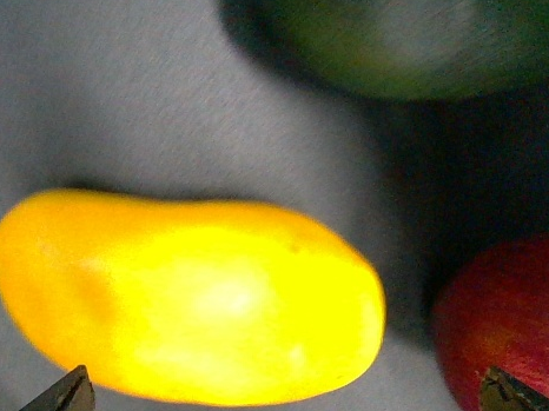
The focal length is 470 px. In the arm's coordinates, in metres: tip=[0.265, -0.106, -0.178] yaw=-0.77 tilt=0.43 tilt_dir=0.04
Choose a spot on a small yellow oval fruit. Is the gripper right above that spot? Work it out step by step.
Small yellow oval fruit: pixel (229, 303)
Going straight down, the gripper lands at: (238, 337)
Gap right in the picture ≈ -0.002 m
Gap up in the picture ≈ 0.009 m
Picture right, in the arm's axes = (cos(yaw), sin(yaw)) = (cos(-0.77), sin(-0.77)) = (0.718, -0.696)
Picture up, in the arm's axes = (-sin(yaw), cos(yaw)) = (0.696, 0.718)
Move = gap right × picture right + gap up × picture up = -0.002 × (0.718, -0.696) + 0.009 × (0.696, 0.718) = (0.005, 0.008) m
Goal = tip + move = (0.265, -0.106) + (0.005, 0.008) = (0.270, -0.098) m
Distance to move = √(0.005² + 0.008²) = 0.009 m
Lined up (within 0.02 m)? 0.009 < 0.02, so yes
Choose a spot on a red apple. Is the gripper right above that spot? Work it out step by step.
Red apple: pixel (527, 311)
Going straight down, the gripper lands at: (238, 337)
Gap right in the picture ≈ 0.088 m
Gap up in the picture ≈ 0.004 m
Picture right, in the arm's axes = (cos(yaw), sin(yaw)) = (cos(-0.77), sin(-0.77)) = (0.718, -0.696)
Picture up, in the arm's axes = (-sin(yaw), cos(yaw)) = (0.696, 0.718)
Move = gap right × picture right + gap up × picture up = 0.088 × (0.718, -0.696) + 0.004 × (0.696, 0.718) = (0.066, -0.058) m
Goal = tip + move = (0.265, -0.106) + (0.066, -0.058) = (0.331, -0.164) m
Distance to move = √(0.066² + (-0.058)²) = 0.088 m
Lined up (within 0.02 m)? 0.088 ≥ 0.02, so no
